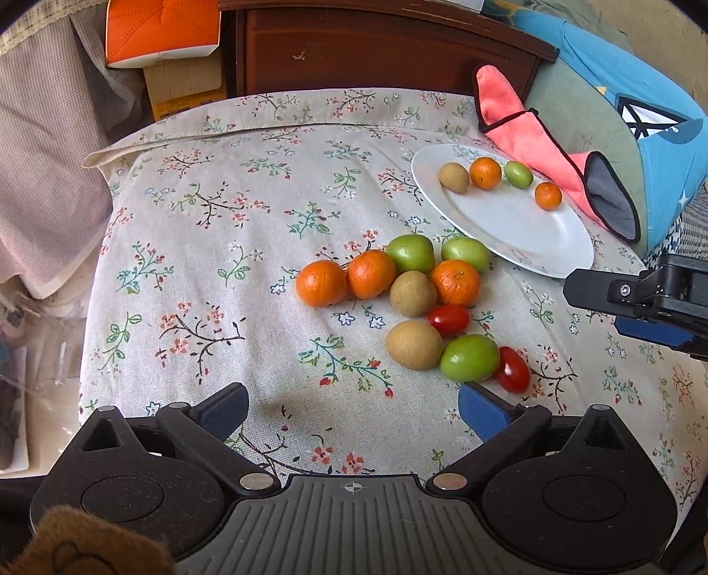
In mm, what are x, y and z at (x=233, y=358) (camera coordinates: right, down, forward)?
(-68, 29, 174)

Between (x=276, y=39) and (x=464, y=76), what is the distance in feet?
0.884

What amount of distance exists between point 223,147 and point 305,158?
9.4cm

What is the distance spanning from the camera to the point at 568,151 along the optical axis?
394mm

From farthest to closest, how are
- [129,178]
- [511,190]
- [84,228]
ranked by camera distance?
[84,228] → [511,190] → [129,178]

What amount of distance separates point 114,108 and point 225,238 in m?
0.377

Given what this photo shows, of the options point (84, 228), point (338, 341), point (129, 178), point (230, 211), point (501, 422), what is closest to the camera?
point (501, 422)

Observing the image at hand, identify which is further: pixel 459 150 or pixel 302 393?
pixel 459 150

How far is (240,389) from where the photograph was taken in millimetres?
128

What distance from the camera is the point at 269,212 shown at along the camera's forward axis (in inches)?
9.65

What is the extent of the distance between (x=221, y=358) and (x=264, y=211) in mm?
127

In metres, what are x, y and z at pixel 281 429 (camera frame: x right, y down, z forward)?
(-0.037, 0.063, 0.157)

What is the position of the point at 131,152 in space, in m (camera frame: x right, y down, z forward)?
(-0.247, -0.169, 0.274)

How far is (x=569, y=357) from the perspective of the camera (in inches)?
7.90

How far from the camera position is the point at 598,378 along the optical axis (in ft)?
0.645

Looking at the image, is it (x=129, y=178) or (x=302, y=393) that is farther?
(x=129, y=178)

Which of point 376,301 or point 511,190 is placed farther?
point 511,190

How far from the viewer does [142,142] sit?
0.907 ft

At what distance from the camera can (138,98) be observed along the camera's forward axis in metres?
0.361

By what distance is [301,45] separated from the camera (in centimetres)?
29.4

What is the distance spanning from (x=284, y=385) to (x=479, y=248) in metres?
0.157

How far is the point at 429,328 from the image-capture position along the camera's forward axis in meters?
0.175

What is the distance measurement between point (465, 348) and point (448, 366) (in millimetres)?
13
